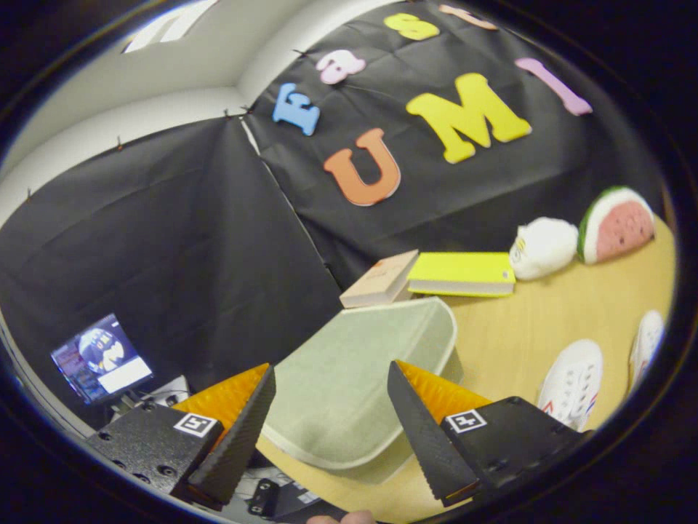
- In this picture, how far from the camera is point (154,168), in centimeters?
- Approx. 78.2 centimeters.
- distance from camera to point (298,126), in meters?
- Approx. 0.936 meters.
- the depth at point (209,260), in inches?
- Approx. 35.9 inches.
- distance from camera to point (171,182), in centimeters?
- Approx. 84.1 centimeters.
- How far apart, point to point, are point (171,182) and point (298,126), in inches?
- Approx. 27.8 inches.
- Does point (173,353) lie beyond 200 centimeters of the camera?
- No.
